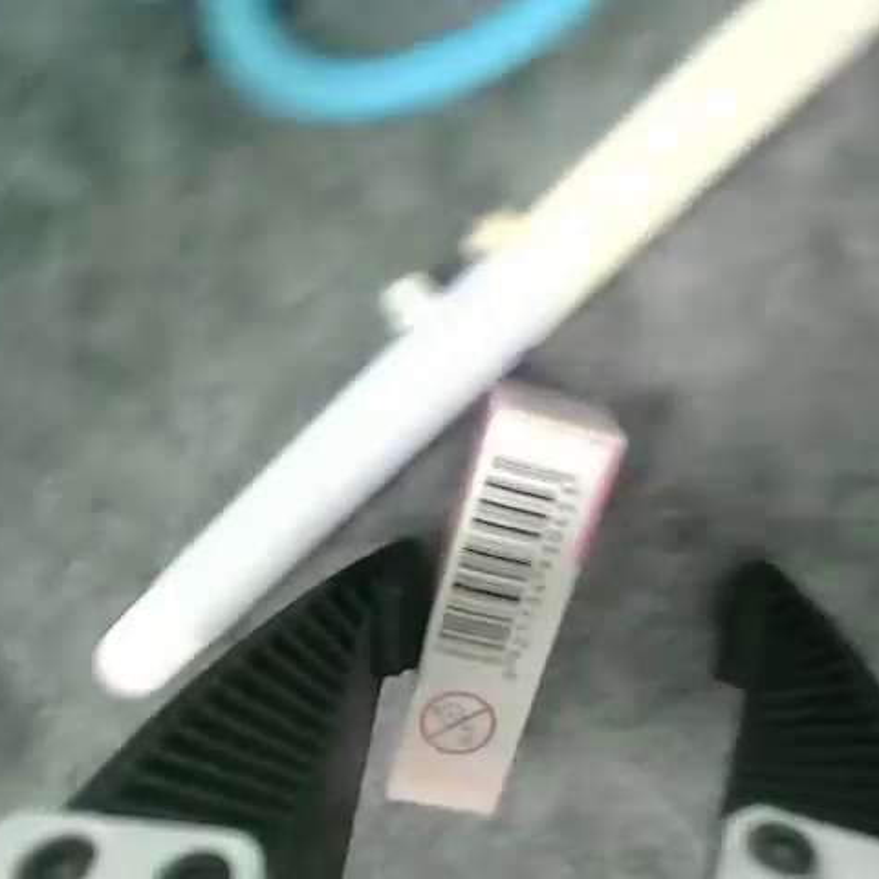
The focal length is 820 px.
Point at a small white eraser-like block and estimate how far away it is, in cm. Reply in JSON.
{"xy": [552, 449], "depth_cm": 9.5}
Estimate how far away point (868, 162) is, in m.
0.097
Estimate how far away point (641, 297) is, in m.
0.104
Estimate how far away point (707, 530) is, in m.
0.114
